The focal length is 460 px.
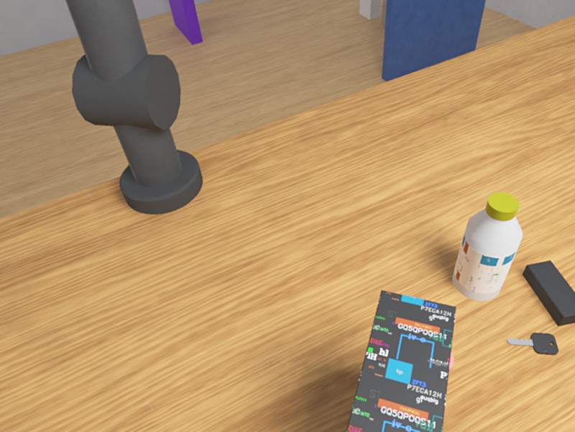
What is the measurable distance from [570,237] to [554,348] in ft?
0.58

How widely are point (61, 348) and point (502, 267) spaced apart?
0.52 meters

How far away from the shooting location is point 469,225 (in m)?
0.51

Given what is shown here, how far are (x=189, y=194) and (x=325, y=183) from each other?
212 millimetres

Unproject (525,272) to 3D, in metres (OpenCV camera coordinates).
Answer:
(0.292, 0.069, 0.564)

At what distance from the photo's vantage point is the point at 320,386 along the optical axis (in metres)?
0.49

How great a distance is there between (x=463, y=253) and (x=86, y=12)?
50.8cm

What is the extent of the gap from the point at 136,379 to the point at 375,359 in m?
0.30

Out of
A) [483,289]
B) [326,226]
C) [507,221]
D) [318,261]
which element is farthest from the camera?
[326,226]

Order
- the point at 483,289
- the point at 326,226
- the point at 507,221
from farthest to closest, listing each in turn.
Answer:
the point at 326,226
the point at 483,289
the point at 507,221

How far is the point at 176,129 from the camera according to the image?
2.38m

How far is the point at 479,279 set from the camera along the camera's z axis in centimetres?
52.7

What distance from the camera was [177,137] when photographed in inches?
91.49

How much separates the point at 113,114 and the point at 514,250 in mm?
509

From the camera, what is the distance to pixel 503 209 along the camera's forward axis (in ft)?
1.54

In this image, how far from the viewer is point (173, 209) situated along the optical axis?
70.2 centimetres

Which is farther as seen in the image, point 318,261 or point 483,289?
point 318,261

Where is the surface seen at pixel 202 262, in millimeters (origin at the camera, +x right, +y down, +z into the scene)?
(-117, 64, 631)

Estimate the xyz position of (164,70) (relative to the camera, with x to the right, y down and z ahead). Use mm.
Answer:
(-162, -192, 607)

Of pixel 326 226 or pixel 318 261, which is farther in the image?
pixel 326 226

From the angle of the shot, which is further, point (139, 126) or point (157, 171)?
point (157, 171)

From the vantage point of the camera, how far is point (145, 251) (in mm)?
654

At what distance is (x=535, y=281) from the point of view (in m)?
0.55
